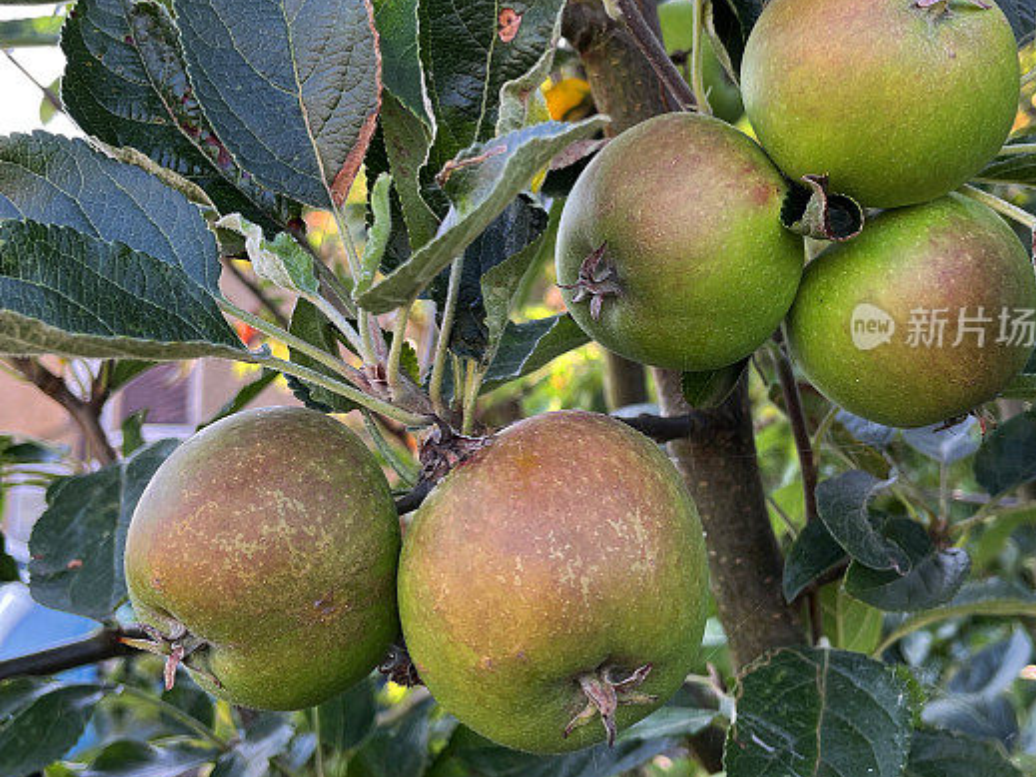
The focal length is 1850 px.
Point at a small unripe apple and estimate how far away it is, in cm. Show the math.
Pixel: (555, 584)
Edges: (504, 744), (607, 416)
Apparent size = sqrt((607 - 504)^2 + (744 - 416)^2) = 344 px
True size ≈ 6.5 cm
Depth = focal length * true size / apparent size = 1850 * 6.5 / 344 = 35.0 cm
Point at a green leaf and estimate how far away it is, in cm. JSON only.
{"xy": [278, 24], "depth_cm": 39.7}
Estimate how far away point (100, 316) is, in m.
0.35
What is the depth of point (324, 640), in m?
0.37
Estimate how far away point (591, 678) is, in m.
0.36
